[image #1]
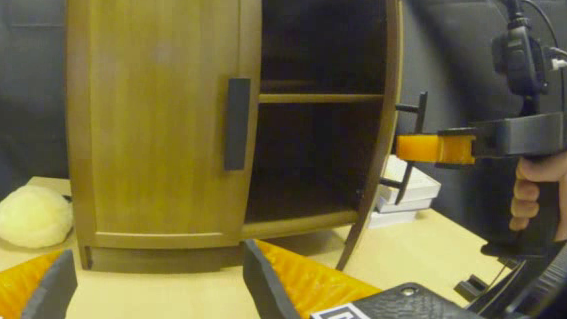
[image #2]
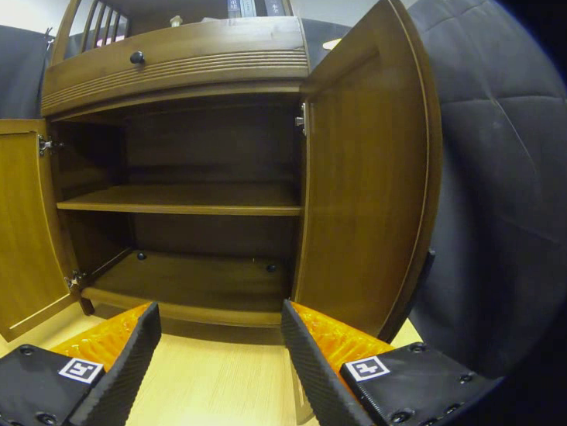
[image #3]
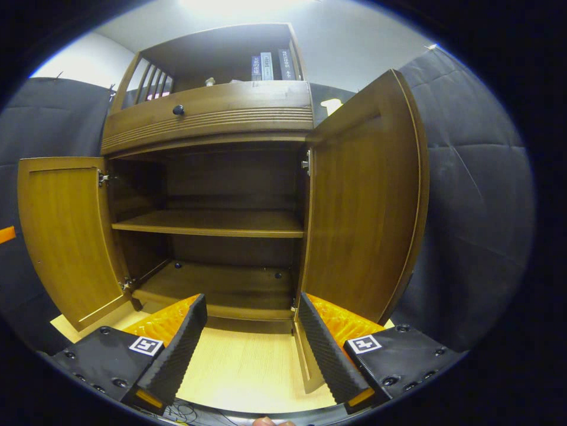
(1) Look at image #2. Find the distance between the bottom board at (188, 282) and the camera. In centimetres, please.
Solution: 57.3
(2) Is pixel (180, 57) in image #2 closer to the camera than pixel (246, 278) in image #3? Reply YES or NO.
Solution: YES
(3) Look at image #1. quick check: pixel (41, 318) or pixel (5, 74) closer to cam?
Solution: pixel (41, 318)
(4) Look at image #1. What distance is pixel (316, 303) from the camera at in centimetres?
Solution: 11.2
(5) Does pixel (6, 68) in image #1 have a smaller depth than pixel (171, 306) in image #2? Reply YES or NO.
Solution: NO
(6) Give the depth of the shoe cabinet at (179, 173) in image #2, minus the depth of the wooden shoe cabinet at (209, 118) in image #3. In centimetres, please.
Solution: 37.3
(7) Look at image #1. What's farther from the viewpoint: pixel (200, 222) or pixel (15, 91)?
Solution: pixel (15, 91)
